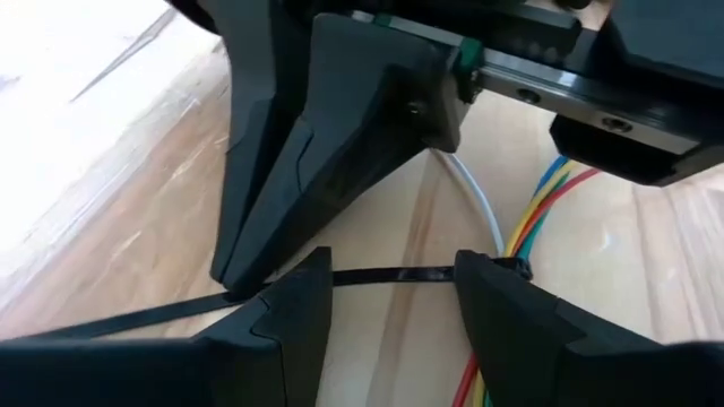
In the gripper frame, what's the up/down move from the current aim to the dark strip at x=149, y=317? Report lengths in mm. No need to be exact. down by 8 millimetres
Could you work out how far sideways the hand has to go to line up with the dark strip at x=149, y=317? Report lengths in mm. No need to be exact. left by 70 millimetres
